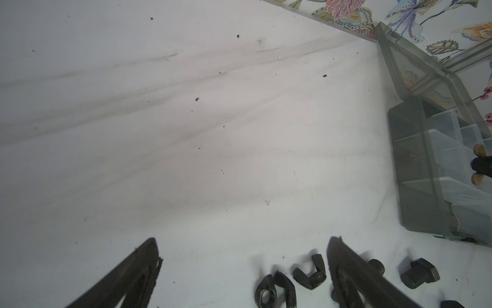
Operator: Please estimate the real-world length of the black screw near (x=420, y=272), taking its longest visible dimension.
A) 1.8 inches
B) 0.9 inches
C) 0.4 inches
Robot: A) 1.8 inches
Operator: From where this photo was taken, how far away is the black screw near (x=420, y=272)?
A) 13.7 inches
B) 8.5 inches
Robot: B) 8.5 inches
